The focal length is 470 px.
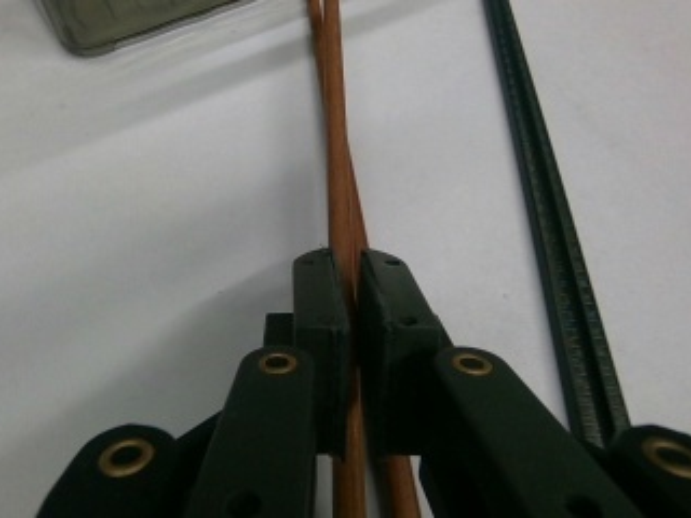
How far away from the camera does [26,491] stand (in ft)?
0.320

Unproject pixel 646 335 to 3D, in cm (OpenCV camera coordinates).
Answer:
(8.8, 2.2, 14.5)

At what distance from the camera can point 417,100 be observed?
16.6cm

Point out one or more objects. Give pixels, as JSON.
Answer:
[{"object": "bin", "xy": [126, 18]}]

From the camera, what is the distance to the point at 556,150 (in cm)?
16.7

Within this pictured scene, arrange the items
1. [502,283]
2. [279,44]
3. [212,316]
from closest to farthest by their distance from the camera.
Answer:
[212,316] → [502,283] → [279,44]

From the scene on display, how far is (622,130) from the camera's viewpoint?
0.177 m

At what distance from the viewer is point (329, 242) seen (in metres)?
0.131

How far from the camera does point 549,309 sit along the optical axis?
142mm

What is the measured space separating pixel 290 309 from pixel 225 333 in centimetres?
1.8

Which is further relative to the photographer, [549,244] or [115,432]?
[549,244]

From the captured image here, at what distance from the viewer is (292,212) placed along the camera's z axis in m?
0.139

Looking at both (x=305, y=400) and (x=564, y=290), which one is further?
(x=564, y=290)

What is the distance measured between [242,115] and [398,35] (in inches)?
2.76

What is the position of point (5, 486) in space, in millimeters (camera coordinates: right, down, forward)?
(-75, 51, 97)

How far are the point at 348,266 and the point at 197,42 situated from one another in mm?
104

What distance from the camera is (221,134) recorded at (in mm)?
145
